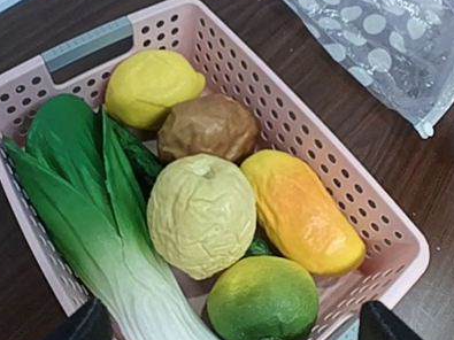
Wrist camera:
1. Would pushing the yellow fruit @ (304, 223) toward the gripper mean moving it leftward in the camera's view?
yes
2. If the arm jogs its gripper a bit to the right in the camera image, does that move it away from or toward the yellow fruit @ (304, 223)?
toward
